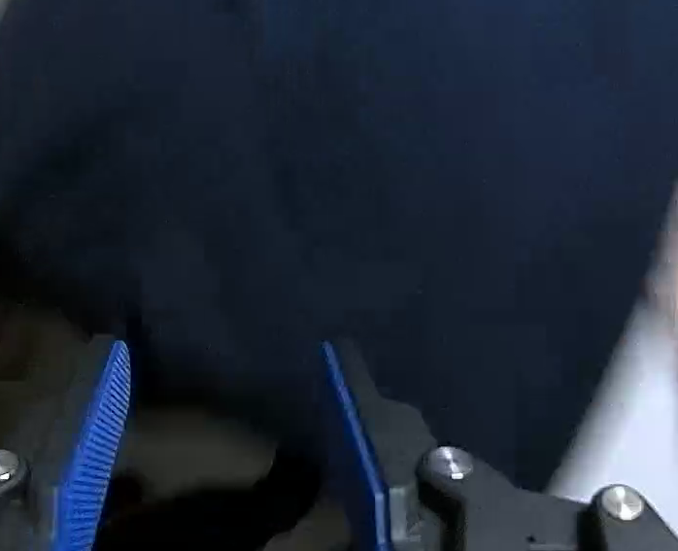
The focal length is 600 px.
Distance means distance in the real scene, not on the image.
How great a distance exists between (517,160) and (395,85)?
42mm

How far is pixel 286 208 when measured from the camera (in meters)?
0.181

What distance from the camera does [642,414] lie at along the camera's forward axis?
16.3cm

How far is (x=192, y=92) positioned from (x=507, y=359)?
12.9 cm

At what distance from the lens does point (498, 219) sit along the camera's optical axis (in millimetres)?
166

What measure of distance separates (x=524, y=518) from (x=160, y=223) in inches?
6.07

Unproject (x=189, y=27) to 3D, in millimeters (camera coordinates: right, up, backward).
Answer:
(-48, 83, -184)

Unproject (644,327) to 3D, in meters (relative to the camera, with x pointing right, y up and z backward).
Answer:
(0.089, -0.017, -0.157)

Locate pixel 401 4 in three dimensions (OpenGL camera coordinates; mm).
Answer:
(21, 80, -167)

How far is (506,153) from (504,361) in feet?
0.192

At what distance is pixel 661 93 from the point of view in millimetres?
151

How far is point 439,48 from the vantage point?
166 millimetres

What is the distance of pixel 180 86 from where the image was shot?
18.6 centimetres

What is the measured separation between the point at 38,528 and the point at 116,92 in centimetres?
16.5

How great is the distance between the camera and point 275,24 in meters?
0.176

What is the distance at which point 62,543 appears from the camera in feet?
0.214

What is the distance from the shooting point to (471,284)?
6.66 inches

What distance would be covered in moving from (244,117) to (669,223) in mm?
135
